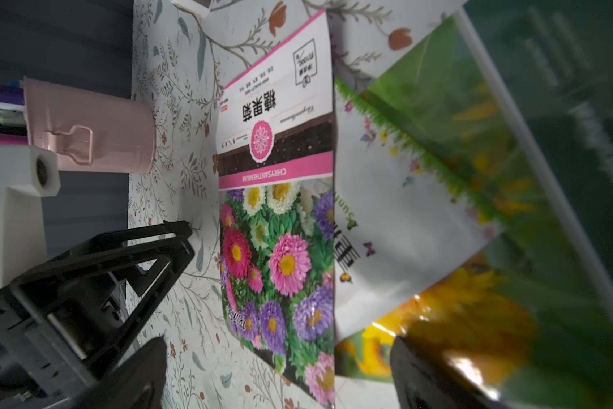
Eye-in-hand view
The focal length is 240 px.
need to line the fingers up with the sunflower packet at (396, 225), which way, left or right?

right

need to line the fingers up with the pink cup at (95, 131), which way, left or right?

left

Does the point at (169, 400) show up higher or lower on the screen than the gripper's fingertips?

lower

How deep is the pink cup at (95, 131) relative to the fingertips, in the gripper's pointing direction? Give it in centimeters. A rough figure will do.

20cm

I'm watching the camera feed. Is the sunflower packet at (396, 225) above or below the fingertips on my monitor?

above

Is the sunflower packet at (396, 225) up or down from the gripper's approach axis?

up

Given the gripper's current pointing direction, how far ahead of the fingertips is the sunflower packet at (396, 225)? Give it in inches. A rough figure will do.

1in

